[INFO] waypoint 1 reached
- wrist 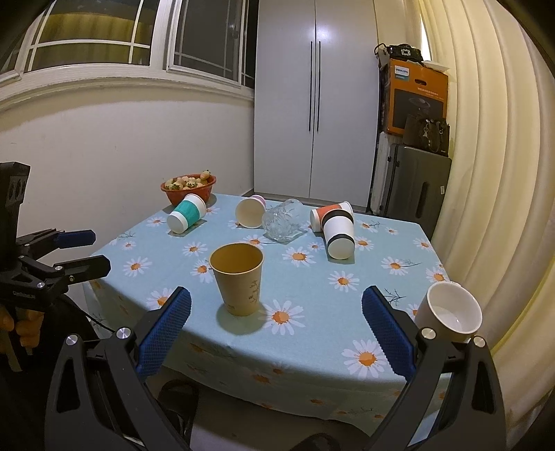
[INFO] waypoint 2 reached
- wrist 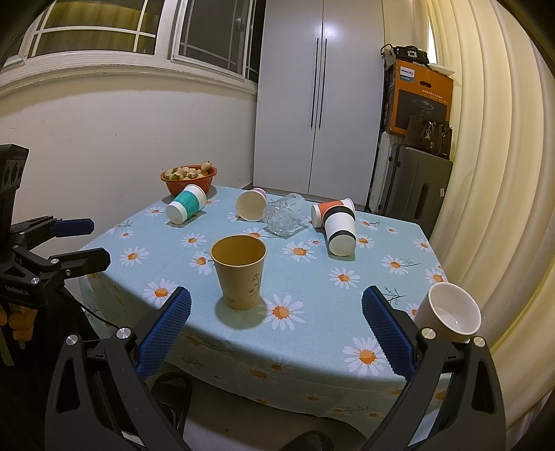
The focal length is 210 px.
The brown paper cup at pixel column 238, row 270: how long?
Roughly 104 mm.
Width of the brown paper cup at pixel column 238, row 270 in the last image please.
Roughly 59 mm.
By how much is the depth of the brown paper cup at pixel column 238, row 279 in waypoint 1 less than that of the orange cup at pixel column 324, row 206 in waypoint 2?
239 mm.
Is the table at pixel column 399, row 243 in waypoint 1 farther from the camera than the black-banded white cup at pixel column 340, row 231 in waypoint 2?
Yes.
